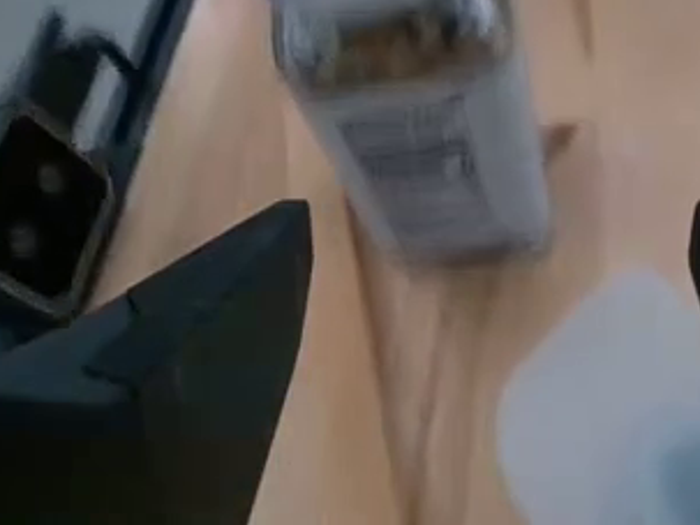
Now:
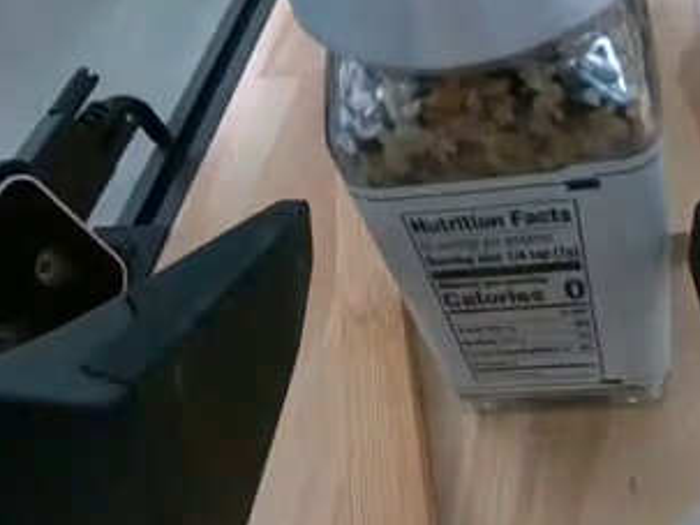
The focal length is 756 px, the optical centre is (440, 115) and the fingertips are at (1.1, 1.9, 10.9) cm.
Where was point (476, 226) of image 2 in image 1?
[390, 124]
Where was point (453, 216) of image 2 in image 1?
[372, 117]
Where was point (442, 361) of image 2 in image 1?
[374, 227]
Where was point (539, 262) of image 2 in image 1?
[438, 147]
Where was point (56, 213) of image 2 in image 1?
[51, 141]
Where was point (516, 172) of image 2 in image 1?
[414, 82]
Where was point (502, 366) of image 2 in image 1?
[419, 229]
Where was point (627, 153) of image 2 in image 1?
[492, 64]
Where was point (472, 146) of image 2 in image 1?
[381, 67]
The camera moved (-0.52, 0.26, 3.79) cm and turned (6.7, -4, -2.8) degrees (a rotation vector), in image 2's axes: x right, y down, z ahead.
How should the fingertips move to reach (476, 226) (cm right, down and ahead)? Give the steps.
Match in image 1: (390, 124)
Lens distortion: small
With the camera's turn undone = (390, 124) rotated by (-6.7, 4, 2.8) degrees = (440, 212)
Disparity in x = 440 - 476 = -36 px
Pixels from centre = 440 - 440 = 0 px
Depth = (focal length × move right - pixels from centre × move ahead) / disparity = (756 × (-0.52) - 0 × 3.79) / (-36) = (-393.12 - 0) / (-36) = -393.12 / (-36) = 10.9 cm
Right of the camera = (x - centre x) × depth / focal length = (476 - 440) × 10.9 / 756 = 0.5 cm
Down from the camera = (y - centre y) × depth / focal length = (226 - 115) × 10.9 / 756 = 1.6 cm
Offset = (right, down, depth) - fingertips = (0.5, 1.6, 10.9) - (1.1, 1.9, 10.9) = (-0.6, -0.3, 0.0) cm
If I closed now, would that point be between the fingertips? yes
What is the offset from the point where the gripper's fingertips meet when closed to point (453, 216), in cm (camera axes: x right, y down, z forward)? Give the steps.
Match in image 1: (372, 117)
Lens distortion: small, but the parallax is too slight for a reliable depth
Depth by eye ≈ 10.1 cm
Right of the camera = (x - centre x) × depth / focal length = (453 - 440) × 10.1 / 756 = 0.2 cm
Down from the camera = (y - centre y) × depth / focal length = (216 - 115) × 10.1 / 756 = 1.3 cm
Offset = (right, down, depth) - fingertips = (0.2, 1.3, 10.1) - (1.1, 1.9, 10.9) = (-0.9, -0.6, -0.8) cm
If I closed now, would that point be between the fingertips? yes
